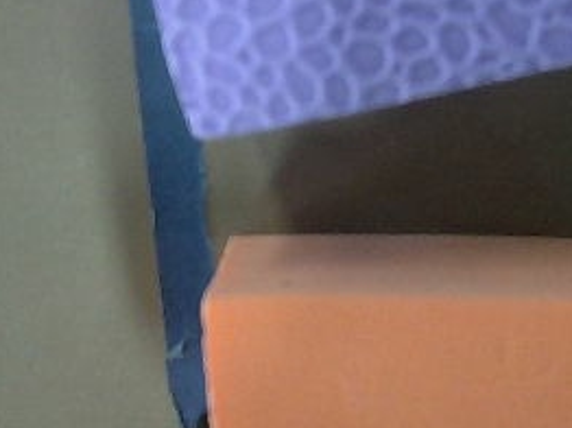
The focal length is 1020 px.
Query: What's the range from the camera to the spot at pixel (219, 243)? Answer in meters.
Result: 0.183 m
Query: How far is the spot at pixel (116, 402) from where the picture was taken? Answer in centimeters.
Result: 19.1 cm
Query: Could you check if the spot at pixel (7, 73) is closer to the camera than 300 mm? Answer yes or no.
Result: Yes
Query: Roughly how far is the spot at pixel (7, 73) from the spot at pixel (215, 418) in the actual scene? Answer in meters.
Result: 0.080 m
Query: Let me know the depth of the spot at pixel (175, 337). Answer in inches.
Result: 7.4 in
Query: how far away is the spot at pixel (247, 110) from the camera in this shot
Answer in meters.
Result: 0.110 m
